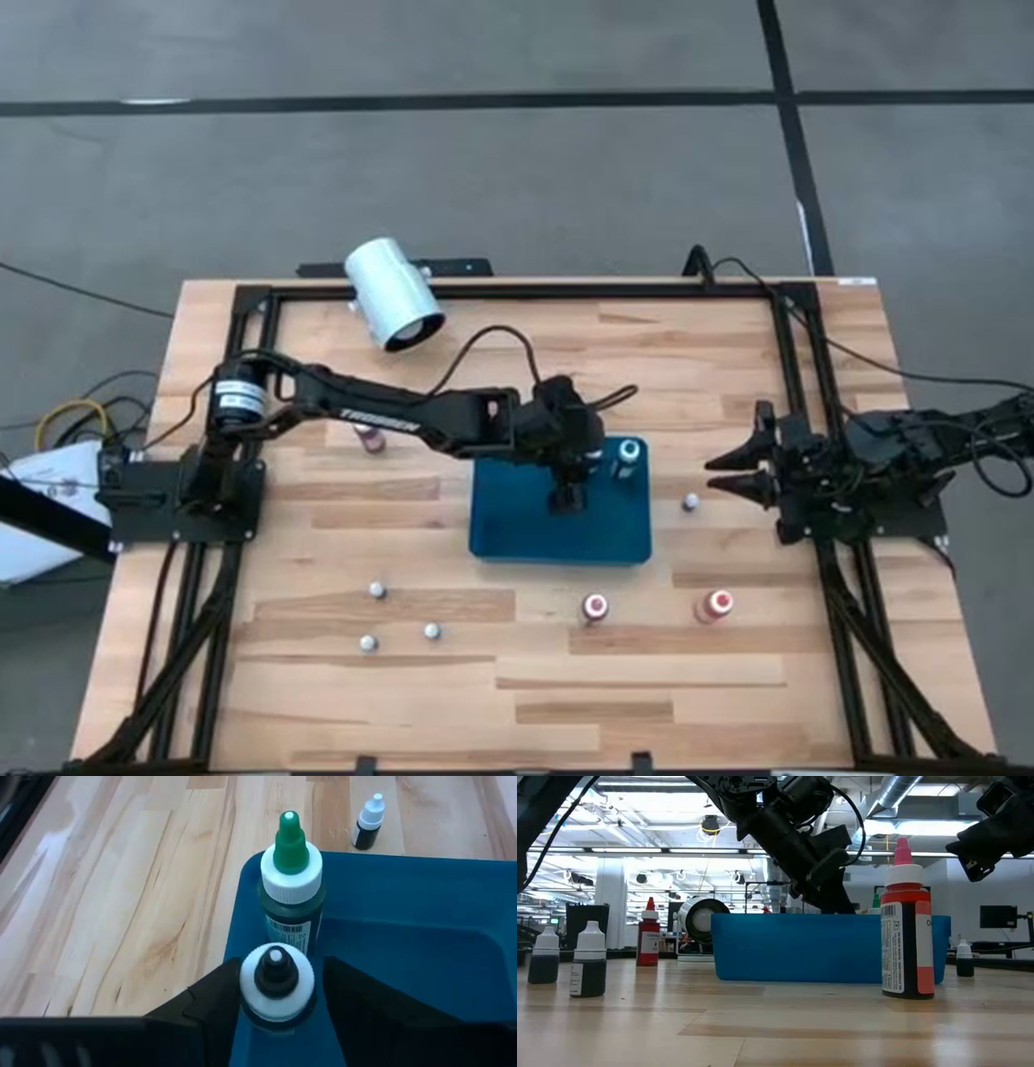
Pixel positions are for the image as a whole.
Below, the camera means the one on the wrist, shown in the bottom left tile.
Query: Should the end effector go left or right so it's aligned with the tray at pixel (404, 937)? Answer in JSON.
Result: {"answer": "right"}
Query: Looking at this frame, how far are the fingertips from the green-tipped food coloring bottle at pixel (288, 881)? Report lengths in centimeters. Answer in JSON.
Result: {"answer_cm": 3.7}
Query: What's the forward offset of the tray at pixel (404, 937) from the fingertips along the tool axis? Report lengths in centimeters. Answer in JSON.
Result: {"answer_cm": 7.9}
